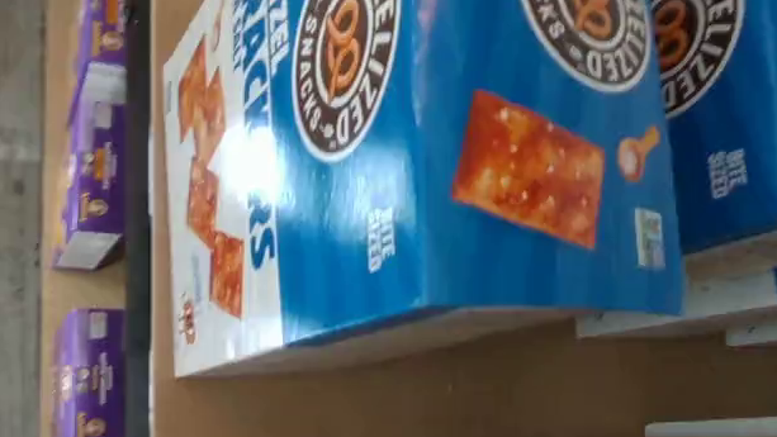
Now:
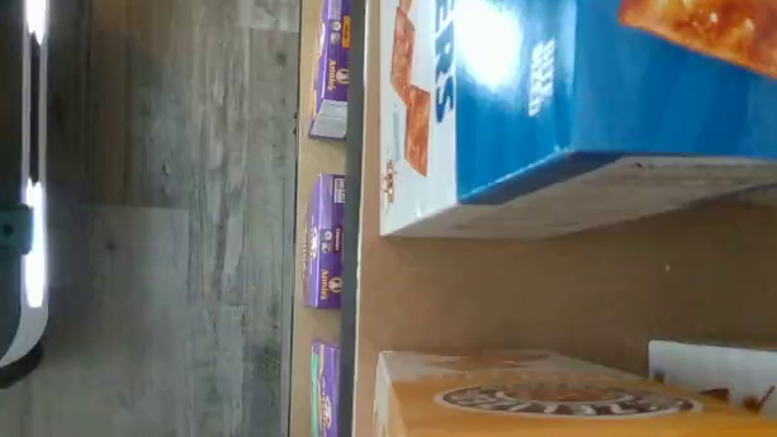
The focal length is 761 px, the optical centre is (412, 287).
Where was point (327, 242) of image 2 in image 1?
[83, 381]
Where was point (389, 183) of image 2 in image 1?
[188, 323]
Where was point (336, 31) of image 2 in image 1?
[88, 162]
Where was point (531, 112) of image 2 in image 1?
[372, 268]
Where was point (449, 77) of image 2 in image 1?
[267, 228]
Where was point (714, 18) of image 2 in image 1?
[525, 195]
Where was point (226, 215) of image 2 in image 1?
out of view
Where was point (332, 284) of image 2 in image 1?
[90, 427]
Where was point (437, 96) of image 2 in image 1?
[253, 245]
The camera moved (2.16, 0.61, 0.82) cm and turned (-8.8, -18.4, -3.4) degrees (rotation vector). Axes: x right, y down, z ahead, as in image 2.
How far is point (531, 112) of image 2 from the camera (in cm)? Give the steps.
Match in image 1: (372, 268)
Lens distortion: small
With the camera's turn undone = (372, 268) rotated by (8.8, 18.4, 3.4) degrees = (628, 151)
Parallax in x = 628 - 531 = 97 px
Pixels from centre = 628 - 412 = 216 px
Depth = (focal length * move right - pixels from centre * move ahead) / parallax = (761 * 2.16 - 216 * 0.82) / 97 = (1643.76 - 177.12) / 97 = 1466.64 / 97 = 15.1 cm
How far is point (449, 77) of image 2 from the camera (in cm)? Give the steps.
Match in image 1: (267, 228)
Lens distortion: small
With the camera's turn undone = (267, 228) rotated by (8.8, 18.4, 3.4) degrees = (521, 107)
Parallax in x = 521 - 449 = 72 px
Pixels from centre = 521 - 412 = 109 px
Depth = (focal length * move right - pixels from centre * move ahead) / parallax = (761 * 2.16 - 109 * 0.82) / 72 = (1643.76 - 89.38) / 72 = 1554.38 / 72 = 21.6 cm
